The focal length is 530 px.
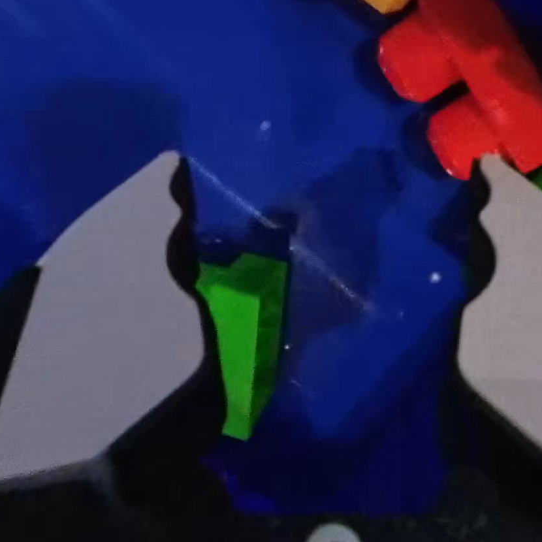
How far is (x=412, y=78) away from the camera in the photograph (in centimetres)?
15.6

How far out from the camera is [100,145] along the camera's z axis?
218 millimetres

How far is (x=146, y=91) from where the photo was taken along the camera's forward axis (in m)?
0.204

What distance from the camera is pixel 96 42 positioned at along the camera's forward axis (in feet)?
0.654

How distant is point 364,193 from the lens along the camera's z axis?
0.203 meters

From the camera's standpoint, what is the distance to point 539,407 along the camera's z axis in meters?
0.068

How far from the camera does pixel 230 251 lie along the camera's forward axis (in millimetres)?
227

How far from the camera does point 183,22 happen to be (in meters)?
0.189

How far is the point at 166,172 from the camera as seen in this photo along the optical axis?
116 millimetres

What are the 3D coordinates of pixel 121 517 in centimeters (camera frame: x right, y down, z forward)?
(-1.8, 2.9, 7.2)
